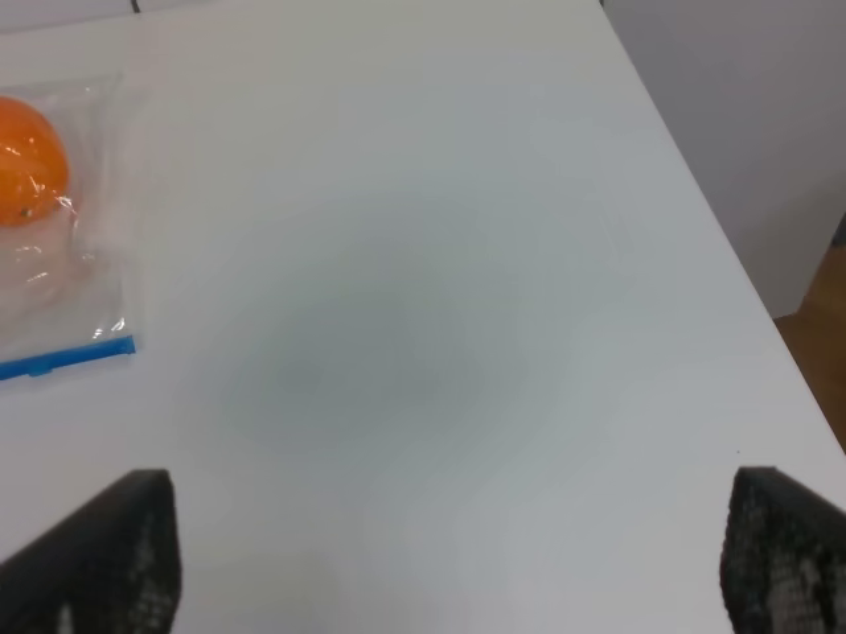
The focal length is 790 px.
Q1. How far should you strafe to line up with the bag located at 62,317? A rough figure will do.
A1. Left: 211 mm

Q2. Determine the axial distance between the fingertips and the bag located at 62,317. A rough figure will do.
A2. 332 mm

